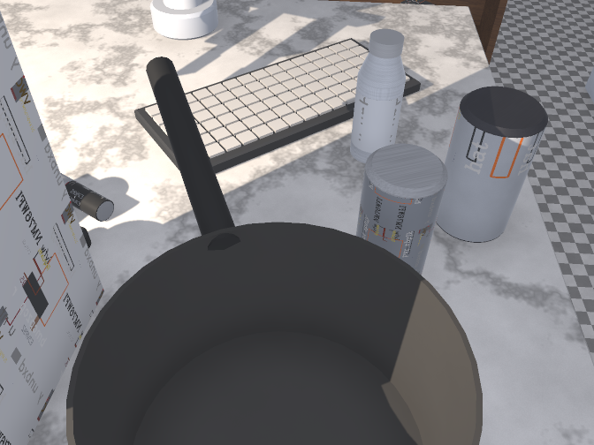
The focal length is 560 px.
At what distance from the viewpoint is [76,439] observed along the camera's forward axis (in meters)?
0.255

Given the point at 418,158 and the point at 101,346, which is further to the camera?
the point at 418,158

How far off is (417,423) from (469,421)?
107mm

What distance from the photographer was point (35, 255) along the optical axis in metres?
0.346

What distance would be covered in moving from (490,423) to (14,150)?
34.3cm

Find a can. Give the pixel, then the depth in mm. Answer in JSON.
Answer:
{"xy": [489, 161], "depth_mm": 428}

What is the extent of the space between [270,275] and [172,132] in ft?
0.395

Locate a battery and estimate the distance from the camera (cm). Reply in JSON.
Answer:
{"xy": [88, 199], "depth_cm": 49.8}

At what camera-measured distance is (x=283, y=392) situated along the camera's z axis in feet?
1.274

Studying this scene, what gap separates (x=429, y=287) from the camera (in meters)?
0.314

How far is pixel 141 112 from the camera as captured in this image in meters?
0.604

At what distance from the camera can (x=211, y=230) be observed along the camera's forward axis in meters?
0.345

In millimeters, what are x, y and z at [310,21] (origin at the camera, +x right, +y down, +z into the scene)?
(19, -283, 790)

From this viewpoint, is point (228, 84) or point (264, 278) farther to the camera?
point (228, 84)

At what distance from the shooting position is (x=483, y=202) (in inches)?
18.00

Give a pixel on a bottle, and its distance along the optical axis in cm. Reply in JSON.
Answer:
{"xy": [378, 94], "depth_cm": 51.2}

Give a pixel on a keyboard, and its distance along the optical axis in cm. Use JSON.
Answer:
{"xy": [271, 104], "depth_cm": 61.3}

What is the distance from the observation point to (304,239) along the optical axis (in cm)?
35.4

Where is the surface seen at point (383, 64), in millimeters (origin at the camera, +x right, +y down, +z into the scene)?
(76, -140, 499)

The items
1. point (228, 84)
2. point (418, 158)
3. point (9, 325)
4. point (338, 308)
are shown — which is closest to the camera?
point (9, 325)

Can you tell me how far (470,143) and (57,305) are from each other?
320 millimetres
